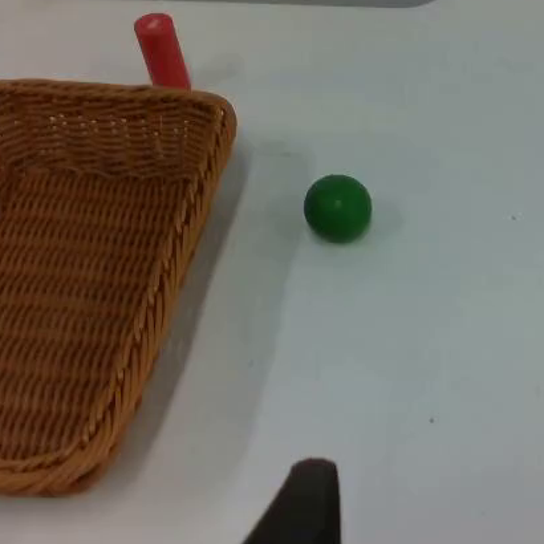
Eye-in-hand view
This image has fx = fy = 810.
Input: Working left-to-right across the frame, which of the red cylinder at <159, 53> and the green ball gets handled last, the red cylinder at <159, 53> or the green ball?
Output: the green ball
Input: Looking at the front of a transparency of this image, is the green ball on the right or left of the red cylinder at <159, 53>?
Output: right
